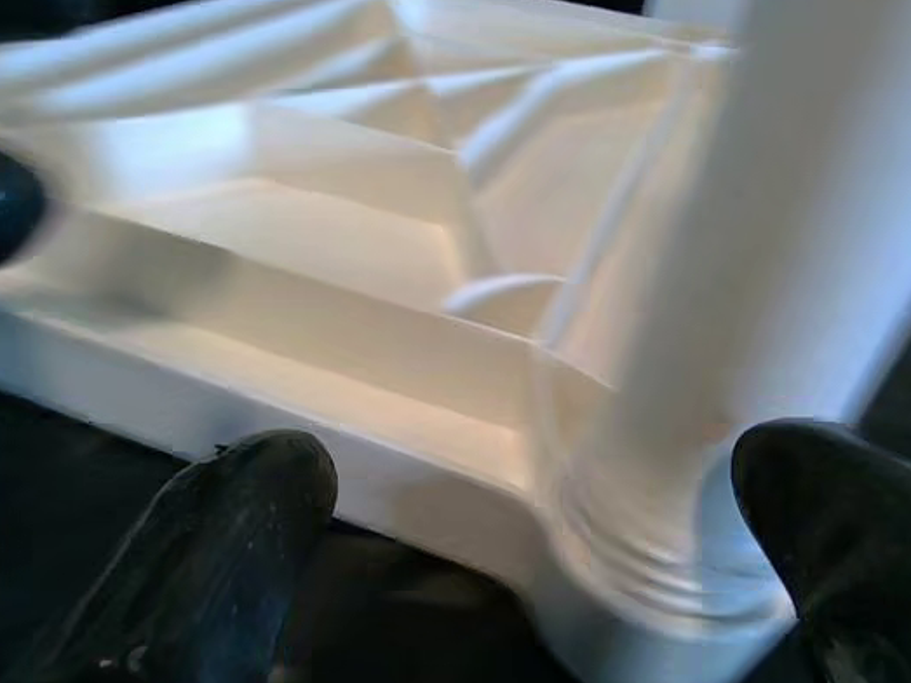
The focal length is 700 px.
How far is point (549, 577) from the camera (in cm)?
13.6
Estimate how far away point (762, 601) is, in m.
0.120
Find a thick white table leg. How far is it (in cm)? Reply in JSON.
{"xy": [880, 94], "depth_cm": 8.1}
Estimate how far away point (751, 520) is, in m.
0.094
